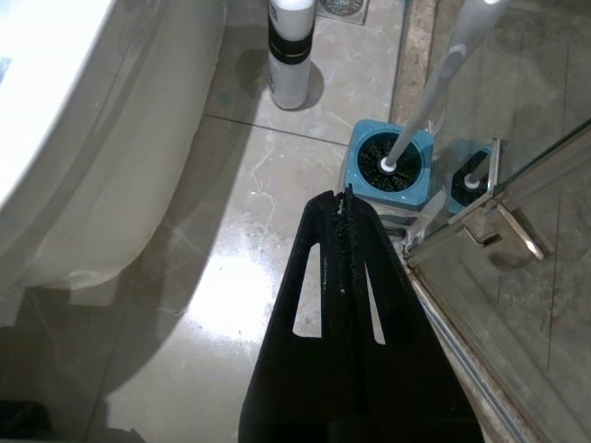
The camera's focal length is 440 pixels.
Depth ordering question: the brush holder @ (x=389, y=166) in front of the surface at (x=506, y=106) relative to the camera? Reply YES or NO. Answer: NO.
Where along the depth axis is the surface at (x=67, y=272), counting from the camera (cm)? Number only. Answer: 51.3
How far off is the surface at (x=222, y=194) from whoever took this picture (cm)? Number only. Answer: 67.1
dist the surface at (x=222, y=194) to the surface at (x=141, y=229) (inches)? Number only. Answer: 5.0
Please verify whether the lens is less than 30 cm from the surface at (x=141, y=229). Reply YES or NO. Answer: NO.
